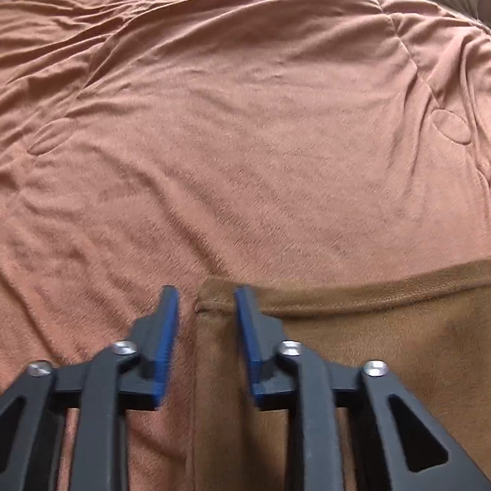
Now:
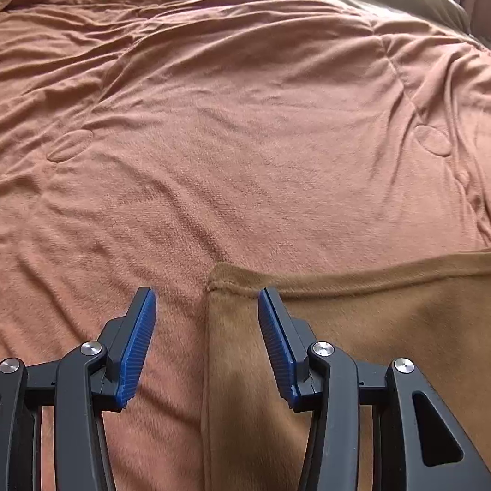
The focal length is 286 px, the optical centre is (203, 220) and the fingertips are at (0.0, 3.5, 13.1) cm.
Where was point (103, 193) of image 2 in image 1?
[83, 188]
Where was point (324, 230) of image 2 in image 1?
[337, 230]
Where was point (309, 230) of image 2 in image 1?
[320, 230]
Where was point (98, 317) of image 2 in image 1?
[74, 334]
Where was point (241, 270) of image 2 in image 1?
[236, 284]
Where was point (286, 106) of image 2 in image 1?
[290, 86]
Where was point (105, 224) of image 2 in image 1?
[83, 224]
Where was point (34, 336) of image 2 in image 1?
[9, 352]
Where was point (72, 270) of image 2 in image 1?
[47, 279]
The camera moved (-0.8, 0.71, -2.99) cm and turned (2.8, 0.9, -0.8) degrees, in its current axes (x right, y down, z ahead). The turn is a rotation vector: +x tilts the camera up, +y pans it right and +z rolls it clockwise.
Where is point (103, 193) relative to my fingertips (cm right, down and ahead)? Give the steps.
Match in image 1: (83, 188)
Lens distortion: too large to triangulate
Estimated depth: about 21.5 cm
Right of the camera: about -7.9 cm
Down from the camera: about -2.1 cm
Offset = (right, down, depth) - fingertips = (-7.9, -2.1, 21.5) - (0.0, 3.5, 13.1) = (-7.9, -5.6, 8.4) cm
Would the fingertips close on that exact spot? no
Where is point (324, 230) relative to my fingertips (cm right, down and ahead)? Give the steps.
Match in image 1: (337, 230)
Lens distortion: large, but it has little effect on this depth
With the camera's turn undone = (337, 230) rotated by (-2.8, -0.9, 0.8) degrees = (332, 246)
Shift in y = 246 - 230 = 16 px
Pixels from centre = 246 - 220 = 26 px
Depth = (focal length * move down - pixels from centre * move ahead) / shift = (286 * 0.71 - 26 * (-2.99)) / 16 = (203.06 - (-77.74)) / 16 = 280.8 / 16 = 17.6 cm
Right of the camera: about 8.0 cm
Down from the camera: about 0.7 cm
Offset = (right, down, depth) - fingertips = (8.0, 0.7, 17.6) - (0.0, 3.5, 13.1) = (8.0, -2.8, 4.5) cm
Would the fingertips close on that exact spot? no
